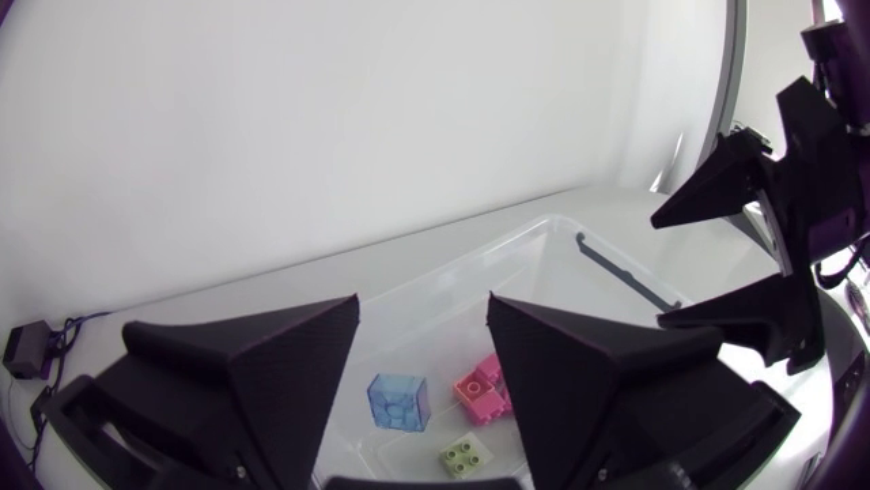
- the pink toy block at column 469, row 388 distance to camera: 292 mm
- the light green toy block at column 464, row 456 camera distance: 223 mm
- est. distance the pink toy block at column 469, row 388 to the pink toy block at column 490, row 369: 30 mm
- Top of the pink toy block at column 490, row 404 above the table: 33 mm
